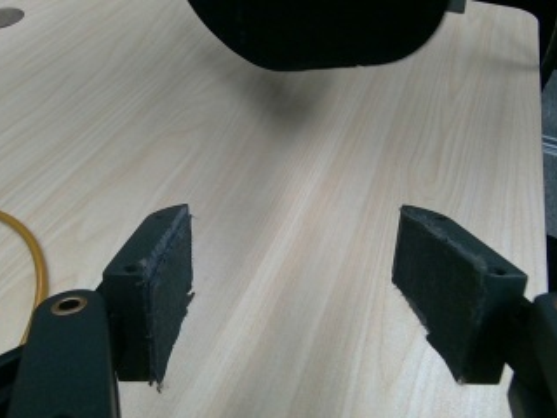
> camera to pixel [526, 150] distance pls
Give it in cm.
About 27.9 centimetres from the camera.
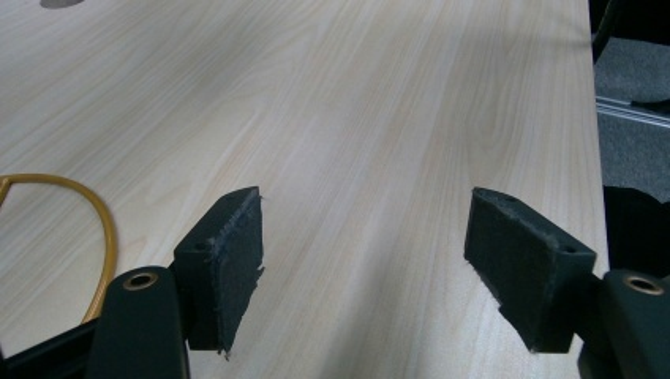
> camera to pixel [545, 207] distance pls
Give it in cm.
About 19.8 centimetres from the camera.
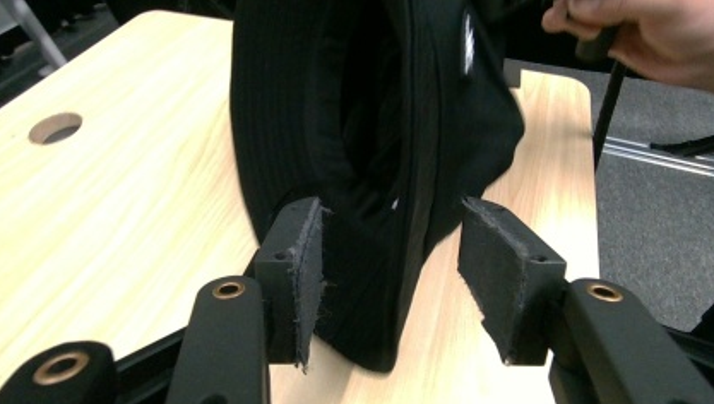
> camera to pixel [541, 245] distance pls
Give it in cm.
About 7.6 centimetres from the camera.
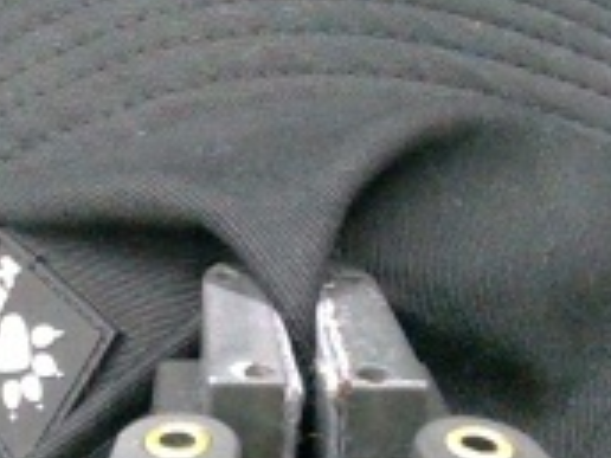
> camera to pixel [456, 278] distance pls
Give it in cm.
About 11.1 centimetres from the camera.
